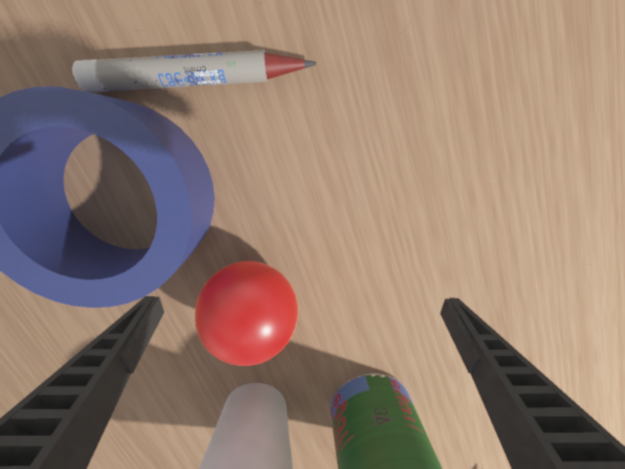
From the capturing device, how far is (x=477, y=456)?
0.926ft

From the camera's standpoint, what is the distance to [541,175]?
0.209 metres

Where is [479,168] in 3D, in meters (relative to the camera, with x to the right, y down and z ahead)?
(0.111, -0.044, 0.205)

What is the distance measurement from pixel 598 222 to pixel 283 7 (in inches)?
10.04

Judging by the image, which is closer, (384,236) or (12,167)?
(12,167)

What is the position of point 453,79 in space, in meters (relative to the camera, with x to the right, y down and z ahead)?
(0.086, -0.094, 0.188)

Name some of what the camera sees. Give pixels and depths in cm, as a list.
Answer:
- marker (183,70): 16.5 cm
- cup (251,431): 19.8 cm
- ball (246,313): 16.1 cm

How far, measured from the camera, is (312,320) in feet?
0.759

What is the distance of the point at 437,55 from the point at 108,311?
275mm

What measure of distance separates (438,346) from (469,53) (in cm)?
20.6

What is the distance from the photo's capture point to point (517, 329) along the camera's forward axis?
0.801ft

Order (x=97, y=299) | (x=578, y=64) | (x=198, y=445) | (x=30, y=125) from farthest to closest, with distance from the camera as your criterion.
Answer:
(x=198, y=445), (x=578, y=64), (x=97, y=299), (x=30, y=125)

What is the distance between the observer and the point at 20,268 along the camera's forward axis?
0.158 metres

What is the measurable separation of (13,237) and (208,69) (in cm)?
13.1

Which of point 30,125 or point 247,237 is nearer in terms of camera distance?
point 30,125

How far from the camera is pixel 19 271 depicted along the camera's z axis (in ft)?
0.518

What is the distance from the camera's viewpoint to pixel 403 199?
0.683 ft

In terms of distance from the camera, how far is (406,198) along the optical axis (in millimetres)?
208
